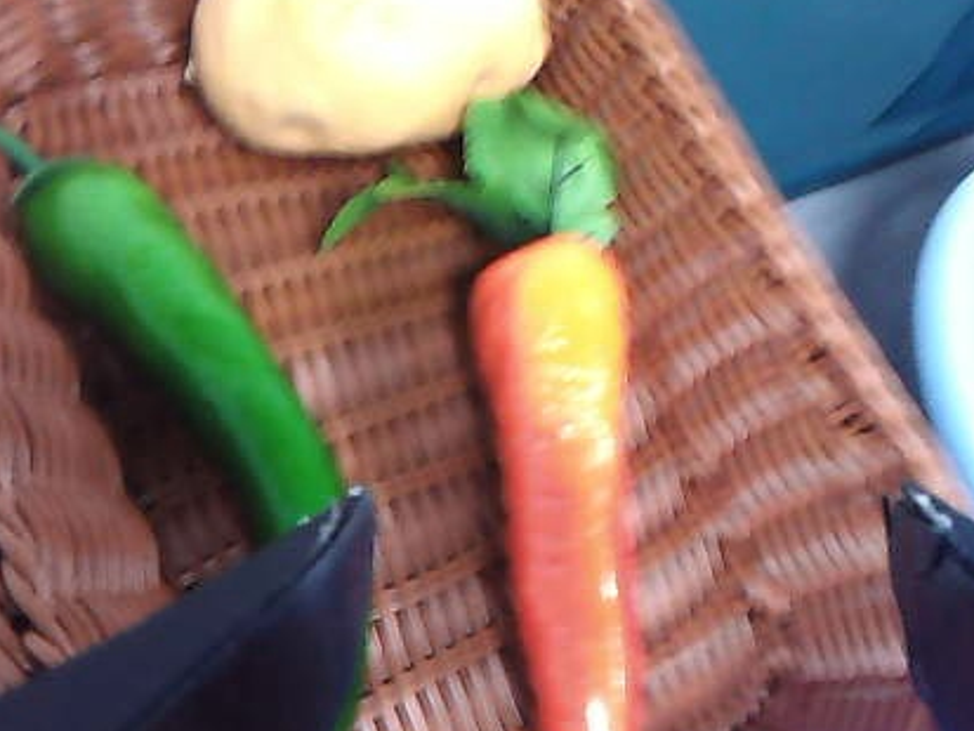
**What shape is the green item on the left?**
It is long and slightly curved, tapering from a rounded, thicker top.

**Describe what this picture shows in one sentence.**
A carrot with green leaves, a long green pepper and a yellowish potato-like item lie in a brown wicker basket, with dark gripper jaws reaching in from the bottom.

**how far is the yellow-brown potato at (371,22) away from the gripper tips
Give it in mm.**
183mm

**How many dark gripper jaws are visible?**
Two jaws

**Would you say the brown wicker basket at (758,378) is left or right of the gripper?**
right

